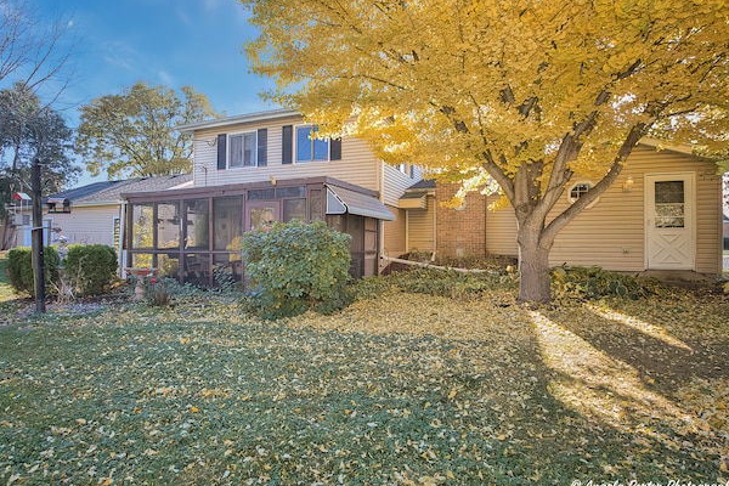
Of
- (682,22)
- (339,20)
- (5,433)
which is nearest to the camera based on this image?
(5,433)

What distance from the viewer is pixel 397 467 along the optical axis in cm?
223

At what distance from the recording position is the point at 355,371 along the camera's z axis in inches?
148

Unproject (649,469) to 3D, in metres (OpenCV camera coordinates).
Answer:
(1.59, 1.27, 2.17)

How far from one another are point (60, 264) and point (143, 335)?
512cm

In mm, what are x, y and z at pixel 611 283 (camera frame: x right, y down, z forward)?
(4994, 825, 7871)

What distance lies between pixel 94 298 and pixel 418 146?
7.64 m

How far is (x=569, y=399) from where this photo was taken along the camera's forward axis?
121 inches

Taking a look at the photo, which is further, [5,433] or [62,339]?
[62,339]

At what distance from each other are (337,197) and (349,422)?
612 centimetres

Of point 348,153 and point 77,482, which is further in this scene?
point 348,153

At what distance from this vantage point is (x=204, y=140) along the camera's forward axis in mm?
13140

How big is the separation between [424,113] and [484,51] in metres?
1.86

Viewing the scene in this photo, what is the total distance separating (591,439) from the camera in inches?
98.4

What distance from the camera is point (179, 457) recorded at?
234 cm

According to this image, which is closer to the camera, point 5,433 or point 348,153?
point 5,433

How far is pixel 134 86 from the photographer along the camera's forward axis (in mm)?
24941

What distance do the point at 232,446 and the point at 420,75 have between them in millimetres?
4771

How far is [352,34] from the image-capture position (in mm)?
5385

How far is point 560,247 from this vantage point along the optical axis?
11.0 metres

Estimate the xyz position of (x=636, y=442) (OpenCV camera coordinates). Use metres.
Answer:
(1.71, 1.26, 2.45)

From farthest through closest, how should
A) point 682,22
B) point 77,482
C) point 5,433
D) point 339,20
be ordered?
point 339,20
point 682,22
point 5,433
point 77,482

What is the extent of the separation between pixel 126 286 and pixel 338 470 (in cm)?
964
